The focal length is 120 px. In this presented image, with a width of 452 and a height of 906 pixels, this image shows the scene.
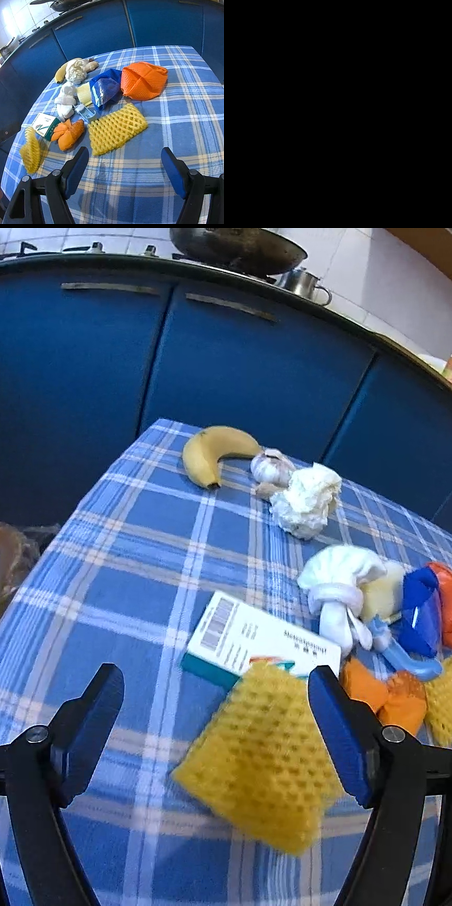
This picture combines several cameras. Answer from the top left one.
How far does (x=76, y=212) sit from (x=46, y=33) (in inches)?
28.34

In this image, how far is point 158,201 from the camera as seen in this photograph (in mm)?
100

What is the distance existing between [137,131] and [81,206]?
0.137 metres

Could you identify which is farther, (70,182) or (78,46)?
(78,46)

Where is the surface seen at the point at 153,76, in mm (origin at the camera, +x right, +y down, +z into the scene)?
(71, -62, 189)

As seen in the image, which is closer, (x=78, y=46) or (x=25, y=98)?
(x=78, y=46)

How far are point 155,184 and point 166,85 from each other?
183 millimetres

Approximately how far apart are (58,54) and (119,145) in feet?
2.062

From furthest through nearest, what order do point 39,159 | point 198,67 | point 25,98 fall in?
point 25,98 → point 198,67 → point 39,159

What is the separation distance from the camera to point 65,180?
2.71 inches

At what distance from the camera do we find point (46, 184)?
0.200ft

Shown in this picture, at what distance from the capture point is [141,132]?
0.169 meters

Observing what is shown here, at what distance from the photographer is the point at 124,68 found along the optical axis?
0.194 metres

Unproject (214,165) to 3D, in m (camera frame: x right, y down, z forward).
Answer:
(0.130, 0.068, 0.098)

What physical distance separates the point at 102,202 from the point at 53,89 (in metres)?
0.364

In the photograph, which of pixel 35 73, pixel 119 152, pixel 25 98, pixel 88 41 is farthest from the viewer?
pixel 25 98

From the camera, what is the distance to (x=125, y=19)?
451 millimetres

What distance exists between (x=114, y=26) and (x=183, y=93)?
1.648ft

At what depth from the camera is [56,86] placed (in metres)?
0.376

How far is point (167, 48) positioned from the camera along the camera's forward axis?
12.92 inches

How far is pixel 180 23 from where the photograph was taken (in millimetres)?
431

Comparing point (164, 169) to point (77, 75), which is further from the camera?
point (77, 75)

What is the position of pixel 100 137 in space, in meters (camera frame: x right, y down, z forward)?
(-0.017, 0.037, 0.169)
